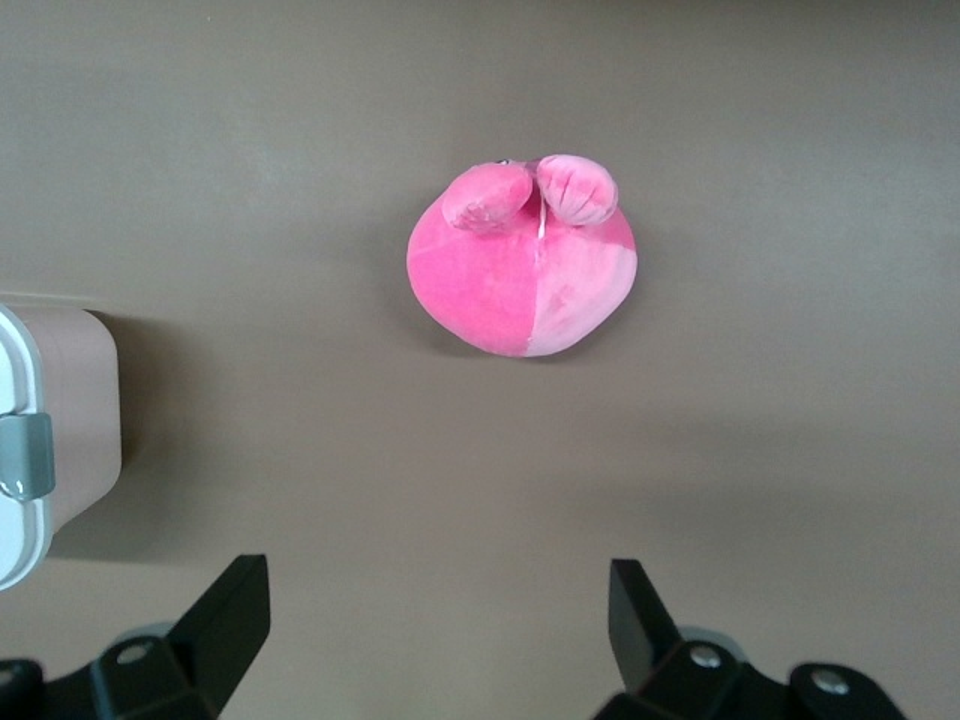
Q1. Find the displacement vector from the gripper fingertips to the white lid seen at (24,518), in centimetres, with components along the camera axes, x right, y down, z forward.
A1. -33.6, 5.8, 27.1

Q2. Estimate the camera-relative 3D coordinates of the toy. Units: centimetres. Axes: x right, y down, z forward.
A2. 2.6, -7.3, 40.0

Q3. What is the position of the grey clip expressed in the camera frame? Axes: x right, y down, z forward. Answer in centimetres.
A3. -33.7, 8.6, 42.5

